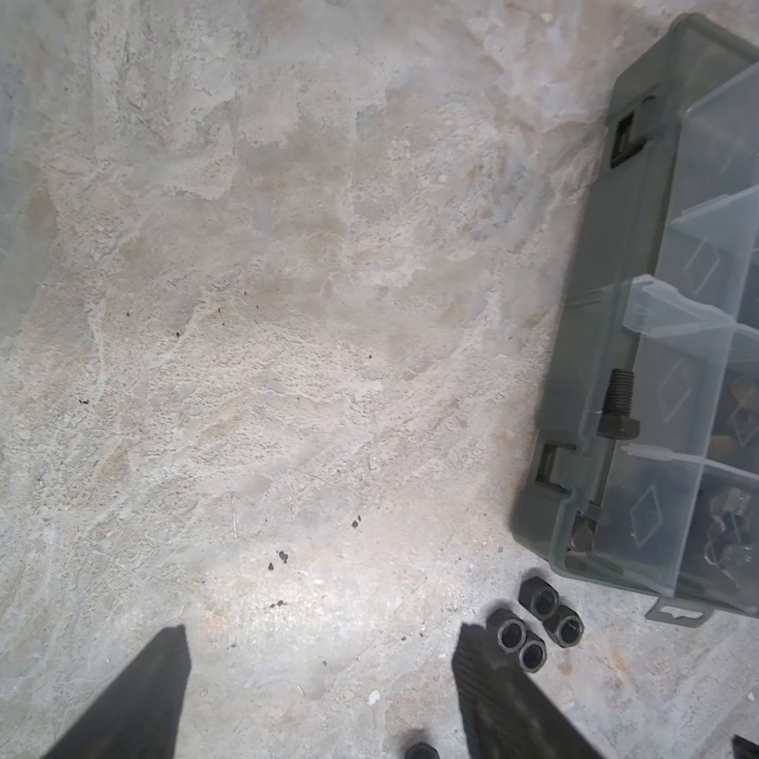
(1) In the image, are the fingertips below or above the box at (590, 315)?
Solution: The fingertips appear below the box at (590, 315) in the image.
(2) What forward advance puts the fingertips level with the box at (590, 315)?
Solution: Something like 18.4 centimeters.
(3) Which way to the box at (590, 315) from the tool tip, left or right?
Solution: Right, no doubt.
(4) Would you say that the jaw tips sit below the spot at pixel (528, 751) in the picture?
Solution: No.
